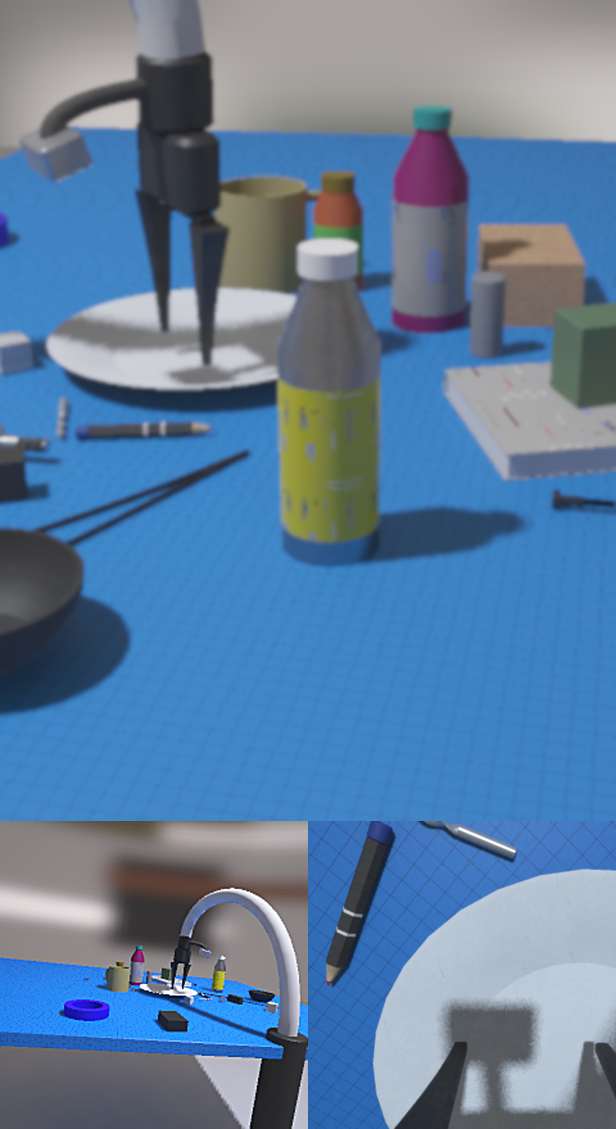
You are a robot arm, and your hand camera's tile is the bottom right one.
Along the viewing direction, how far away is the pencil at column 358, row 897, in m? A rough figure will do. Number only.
0.16
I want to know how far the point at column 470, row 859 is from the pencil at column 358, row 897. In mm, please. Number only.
59
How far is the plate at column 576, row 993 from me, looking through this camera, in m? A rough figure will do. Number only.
0.17
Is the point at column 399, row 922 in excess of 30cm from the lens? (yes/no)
No.
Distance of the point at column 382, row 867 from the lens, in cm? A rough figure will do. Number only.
16
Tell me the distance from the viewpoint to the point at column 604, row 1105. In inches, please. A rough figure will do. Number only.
7
